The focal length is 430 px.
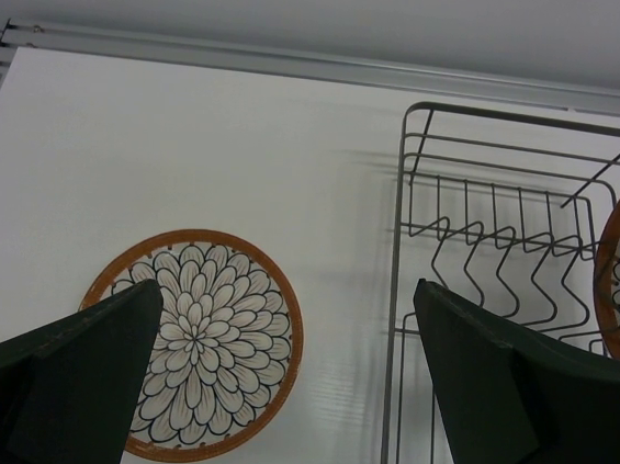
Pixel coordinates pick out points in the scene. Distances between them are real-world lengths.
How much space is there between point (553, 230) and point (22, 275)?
561mm

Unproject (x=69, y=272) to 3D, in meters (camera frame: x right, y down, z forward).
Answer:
(-0.241, 0.041, 0.425)

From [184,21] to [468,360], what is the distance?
582 millimetres

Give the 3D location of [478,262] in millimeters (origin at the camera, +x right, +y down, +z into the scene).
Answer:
(179, 33, 457)

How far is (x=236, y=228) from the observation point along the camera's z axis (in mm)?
453

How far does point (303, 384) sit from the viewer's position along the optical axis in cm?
39.9

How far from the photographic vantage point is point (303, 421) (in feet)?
1.27

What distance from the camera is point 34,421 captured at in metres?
0.08

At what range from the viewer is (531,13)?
1.668 ft

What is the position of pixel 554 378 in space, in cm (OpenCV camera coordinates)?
(3.8, 2.3, 6.7)

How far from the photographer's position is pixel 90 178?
1.529ft

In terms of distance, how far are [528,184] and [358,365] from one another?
28.9cm

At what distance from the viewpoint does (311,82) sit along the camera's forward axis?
0.54 metres

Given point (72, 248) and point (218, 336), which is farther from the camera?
point (72, 248)

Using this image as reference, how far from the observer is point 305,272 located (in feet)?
1.44

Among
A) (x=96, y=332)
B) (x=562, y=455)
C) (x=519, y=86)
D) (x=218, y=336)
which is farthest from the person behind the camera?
(x=519, y=86)

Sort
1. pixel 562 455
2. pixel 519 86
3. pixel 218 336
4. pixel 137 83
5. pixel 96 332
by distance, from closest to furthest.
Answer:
pixel 562 455
pixel 96 332
pixel 218 336
pixel 137 83
pixel 519 86

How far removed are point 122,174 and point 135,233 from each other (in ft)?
0.24

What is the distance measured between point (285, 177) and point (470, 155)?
0.22 m

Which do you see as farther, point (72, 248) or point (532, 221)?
point (532, 221)

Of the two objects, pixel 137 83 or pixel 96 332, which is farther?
pixel 137 83

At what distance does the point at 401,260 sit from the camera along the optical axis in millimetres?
452

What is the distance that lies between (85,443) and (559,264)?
0.48 m
